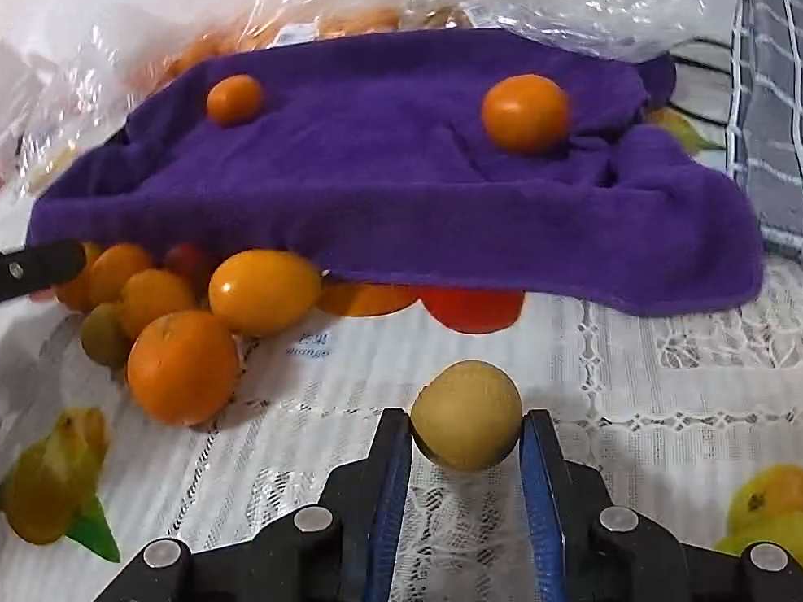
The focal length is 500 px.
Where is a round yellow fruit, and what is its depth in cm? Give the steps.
Position in the image: (466, 416)
Opposite edges: (429, 457), (508, 378)
Apparent size = sqrt((508 - 429)^2 + (457 - 378)^2) = 112 px
Real size: about 2.6 cm
Depth = focal length * real size / apparent size = 500 * 2.6 / 112 = 11.6 cm
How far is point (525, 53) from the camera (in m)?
0.299
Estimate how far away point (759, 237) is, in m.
0.172
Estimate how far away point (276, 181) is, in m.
0.248
